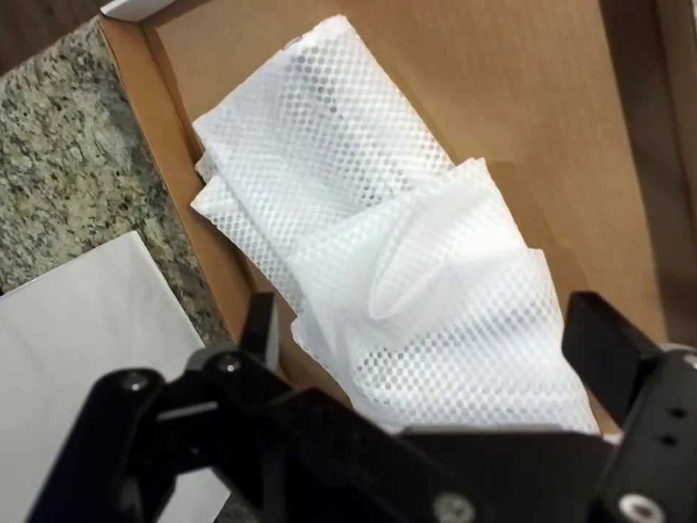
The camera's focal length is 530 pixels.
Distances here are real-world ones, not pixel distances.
| est. distance the spot at 83,449 to the spot at 219,77 | 33.8 cm |
| the spot at 83,449 depth from viewpoint | 8.7 cm |
| the spot at 568,473 depth | 8.8 cm |
| the spot at 359,306 distance from the spot at 572,78 | 18.7 cm |
| the spot at 219,77 camera range | 37.9 cm |
| depth order the spot at 572,78 vs the spot at 669,395 - farther | the spot at 572,78 |
